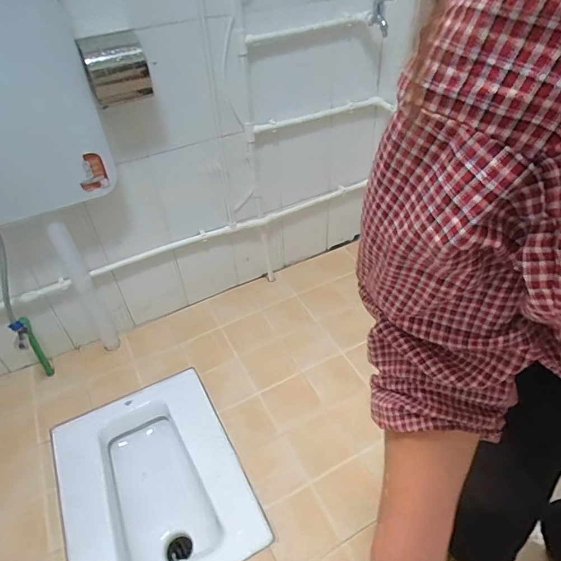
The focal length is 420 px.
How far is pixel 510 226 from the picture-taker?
197 millimetres

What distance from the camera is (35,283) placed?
3.904 ft

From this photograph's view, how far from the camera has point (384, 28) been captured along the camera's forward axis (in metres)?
1.13

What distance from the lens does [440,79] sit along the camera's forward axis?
6.65 inches

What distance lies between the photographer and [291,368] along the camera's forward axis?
1.32m

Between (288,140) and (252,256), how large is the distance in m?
0.42

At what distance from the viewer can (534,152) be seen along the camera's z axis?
164mm

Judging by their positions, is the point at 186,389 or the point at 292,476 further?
the point at 186,389

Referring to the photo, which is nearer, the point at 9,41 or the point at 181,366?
the point at 9,41

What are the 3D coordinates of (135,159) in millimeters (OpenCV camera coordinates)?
(-392, -326, 1142)

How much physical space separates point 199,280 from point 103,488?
68.3 cm

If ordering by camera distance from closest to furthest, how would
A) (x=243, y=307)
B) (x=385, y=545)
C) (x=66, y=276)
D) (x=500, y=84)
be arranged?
(x=500, y=84), (x=385, y=545), (x=66, y=276), (x=243, y=307)

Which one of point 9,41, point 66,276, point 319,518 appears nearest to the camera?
point 9,41

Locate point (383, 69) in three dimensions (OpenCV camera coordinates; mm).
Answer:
(318, -653, 1310)

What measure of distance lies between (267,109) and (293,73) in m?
0.12

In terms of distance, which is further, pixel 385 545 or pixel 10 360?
pixel 10 360

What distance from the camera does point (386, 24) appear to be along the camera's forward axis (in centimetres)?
112.7

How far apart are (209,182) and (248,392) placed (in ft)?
2.08

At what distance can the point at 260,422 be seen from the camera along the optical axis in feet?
3.91

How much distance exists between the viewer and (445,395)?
34.2 cm

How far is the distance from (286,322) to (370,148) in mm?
677

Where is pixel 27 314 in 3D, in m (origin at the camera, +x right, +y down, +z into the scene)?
(-0.740, 0.101, 1.236)

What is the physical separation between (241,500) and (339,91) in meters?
1.17
